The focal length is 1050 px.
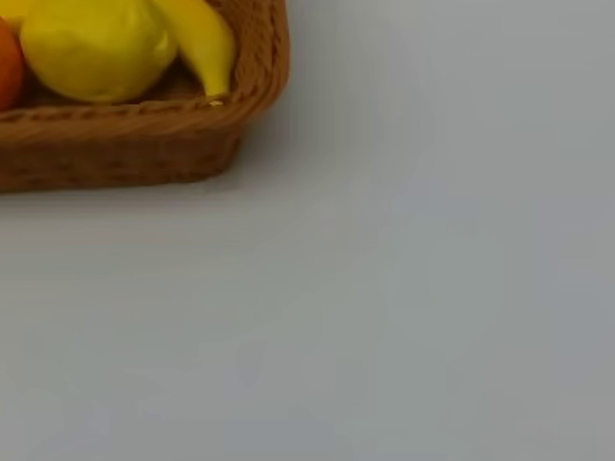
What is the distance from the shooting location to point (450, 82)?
2.002ft

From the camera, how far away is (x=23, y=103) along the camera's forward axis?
577mm

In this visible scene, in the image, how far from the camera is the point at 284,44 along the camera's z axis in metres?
0.531

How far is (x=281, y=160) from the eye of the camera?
1.861 feet

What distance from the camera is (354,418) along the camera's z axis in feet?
1.461

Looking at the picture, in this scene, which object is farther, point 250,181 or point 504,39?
point 504,39

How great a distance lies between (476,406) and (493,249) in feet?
0.309

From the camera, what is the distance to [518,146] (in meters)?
0.568

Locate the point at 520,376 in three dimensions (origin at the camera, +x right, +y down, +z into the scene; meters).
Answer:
(0.091, 0.063, 0.460)

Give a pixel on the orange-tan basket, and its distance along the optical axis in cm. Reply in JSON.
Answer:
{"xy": [16, 160], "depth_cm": 51.8}

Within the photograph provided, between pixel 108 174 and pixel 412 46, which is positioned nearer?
pixel 108 174

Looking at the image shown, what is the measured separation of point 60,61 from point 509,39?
0.865 feet

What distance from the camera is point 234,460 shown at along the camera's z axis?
431 millimetres

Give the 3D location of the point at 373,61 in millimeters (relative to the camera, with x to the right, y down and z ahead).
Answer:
(38, -98, 627)

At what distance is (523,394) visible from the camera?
17.84 inches

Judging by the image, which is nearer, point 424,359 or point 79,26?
point 424,359

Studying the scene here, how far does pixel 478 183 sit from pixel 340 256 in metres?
0.087

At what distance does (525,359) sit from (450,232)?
84 millimetres
